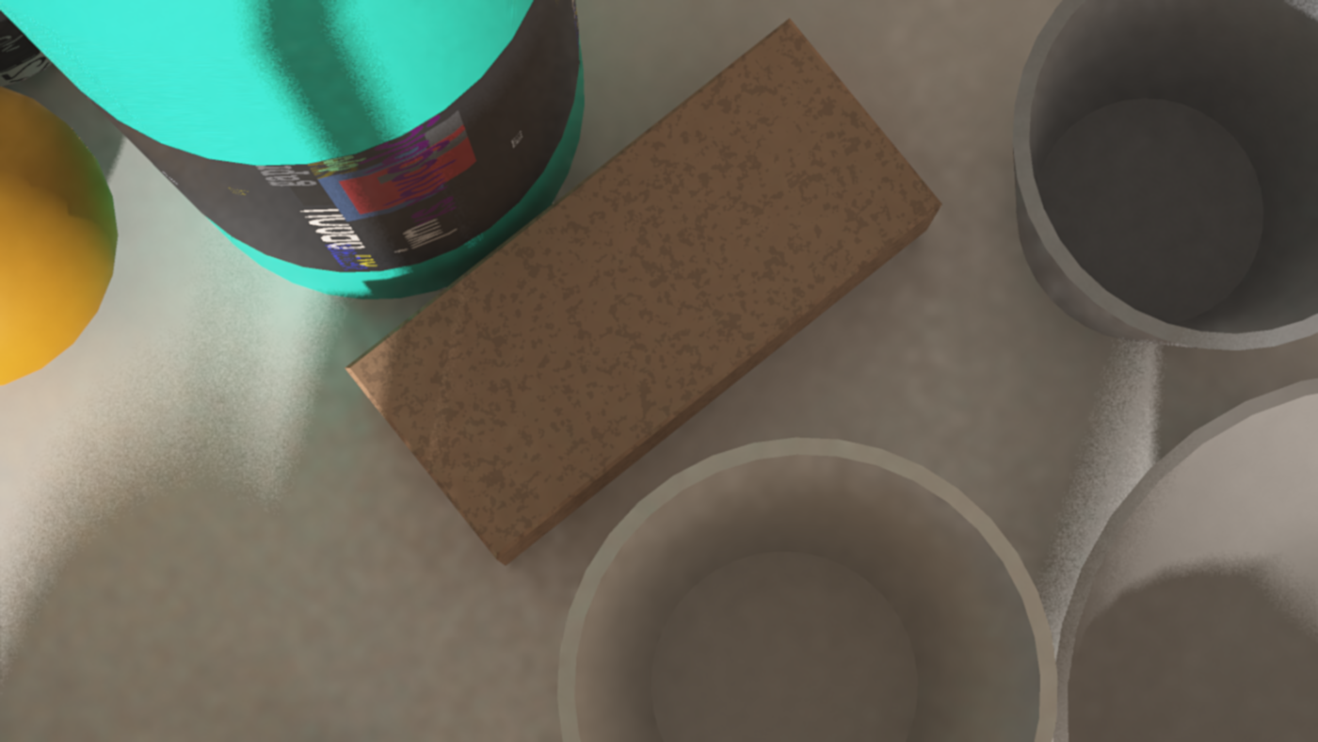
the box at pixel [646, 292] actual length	112mm
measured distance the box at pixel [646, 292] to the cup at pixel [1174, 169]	119mm
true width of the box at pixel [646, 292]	50mm
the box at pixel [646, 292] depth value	549mm
